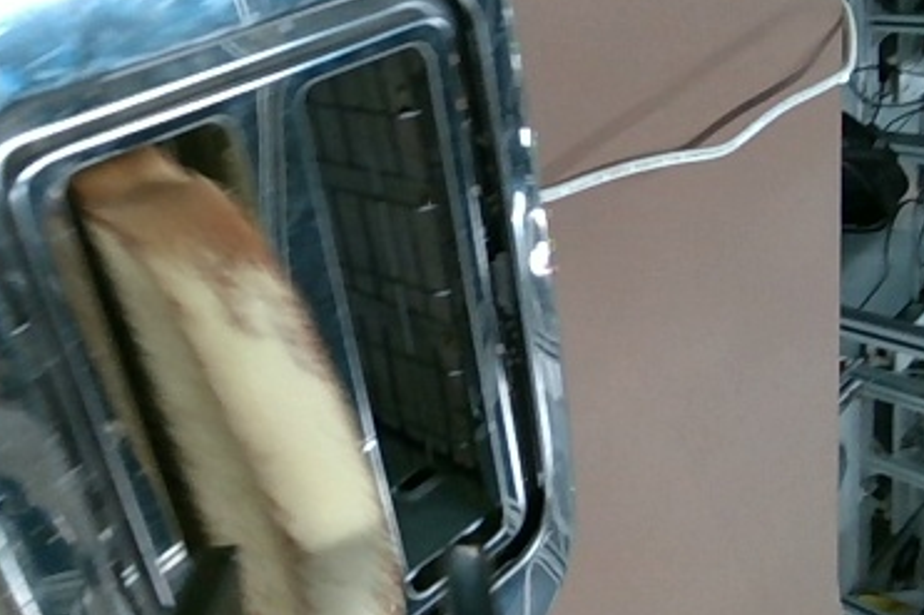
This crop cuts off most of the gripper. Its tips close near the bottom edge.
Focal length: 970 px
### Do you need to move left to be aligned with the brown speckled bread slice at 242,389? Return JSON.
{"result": true}

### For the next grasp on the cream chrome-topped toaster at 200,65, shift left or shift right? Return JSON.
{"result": "left"}

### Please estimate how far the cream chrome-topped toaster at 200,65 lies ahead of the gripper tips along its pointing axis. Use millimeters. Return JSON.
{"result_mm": 21}

